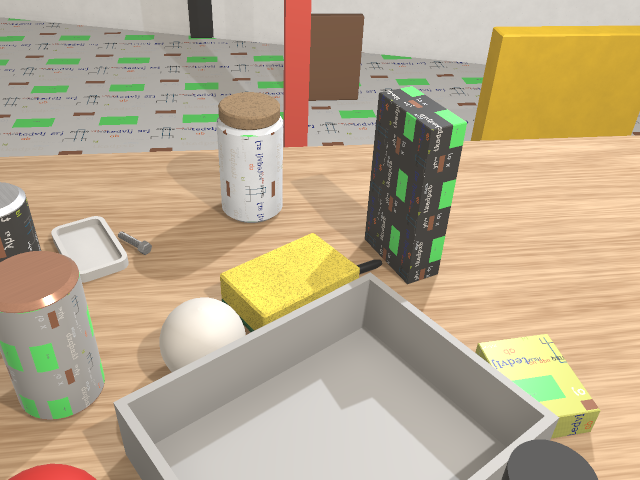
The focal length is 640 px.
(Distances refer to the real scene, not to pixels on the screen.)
### Judging from the image, how far is the spot at column 282, row 390 from the spot at column 57, row 245? Reply in plain English.
About 0.299 metres apart.

### From this vantage point, how far off is the box at column 412, row 181? Reply in plain English.
Somewhere near 0.587 metres.

### Let me check the distance from the spot at column 157, row 362 to the tray at column 91, row 247. Reply in plain English.
My estimate is 0.185 metres.

### what depth is the sponge at column 285, row 280 at
Reply in plain English.
That's 0.586 metres.

### Is the bin at column 334, row 401 out past 0.7 metres from the camera?
no

### Estimate the distance from the camera to the spot at column 299, row 281. Reply in plain English.
It's roughly 0.586 metres from the lens.

### Which of these two is further from the camera: the spot at column 157, row 362, the spot at column 57, row 245? Reply in plain English.
The spot at column 57, row 245 is the more distant one.

